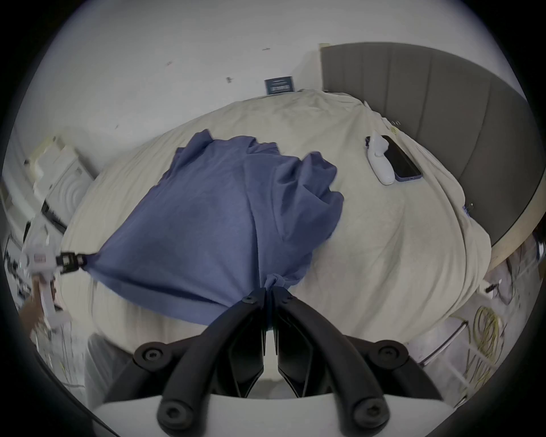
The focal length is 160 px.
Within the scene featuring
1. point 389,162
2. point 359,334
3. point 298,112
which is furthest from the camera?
point 298,112

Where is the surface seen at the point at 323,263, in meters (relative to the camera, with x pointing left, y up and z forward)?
(-0.068, -0.061, 0.206)

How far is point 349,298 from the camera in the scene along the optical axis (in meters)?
0.174

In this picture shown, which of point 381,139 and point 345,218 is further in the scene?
point 381,139

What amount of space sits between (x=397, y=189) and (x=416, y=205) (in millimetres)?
48

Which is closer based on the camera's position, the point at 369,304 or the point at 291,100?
the point at 369,304

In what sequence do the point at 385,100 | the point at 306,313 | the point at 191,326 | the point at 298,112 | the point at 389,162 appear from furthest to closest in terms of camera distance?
the point at 298,112 → the point at 385,100 → the point at 389,162 → the point at 191,326 → the point at 306,313

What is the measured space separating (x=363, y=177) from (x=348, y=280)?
19.9 cm

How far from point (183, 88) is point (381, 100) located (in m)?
1.106

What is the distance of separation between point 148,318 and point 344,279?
33.2 cm

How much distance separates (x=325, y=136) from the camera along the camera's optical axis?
36.9cm

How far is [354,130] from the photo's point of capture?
36.8 cm

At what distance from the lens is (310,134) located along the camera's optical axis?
1.265ft

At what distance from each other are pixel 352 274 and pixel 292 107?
63.5 centimetres

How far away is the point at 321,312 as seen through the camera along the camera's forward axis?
17.3cm

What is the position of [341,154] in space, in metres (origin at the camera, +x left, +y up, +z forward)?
(-0.154, 0.145, 0.323)

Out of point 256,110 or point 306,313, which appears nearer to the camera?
point 306,313

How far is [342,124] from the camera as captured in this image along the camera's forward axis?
0.396 m

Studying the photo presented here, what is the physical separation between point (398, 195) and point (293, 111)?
1.566 ft

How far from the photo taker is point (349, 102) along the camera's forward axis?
47.8cm

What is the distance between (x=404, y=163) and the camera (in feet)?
0.884

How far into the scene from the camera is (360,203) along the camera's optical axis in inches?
9.77

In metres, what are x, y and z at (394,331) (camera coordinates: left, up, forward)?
(-0.155, -0.144, 0.135)
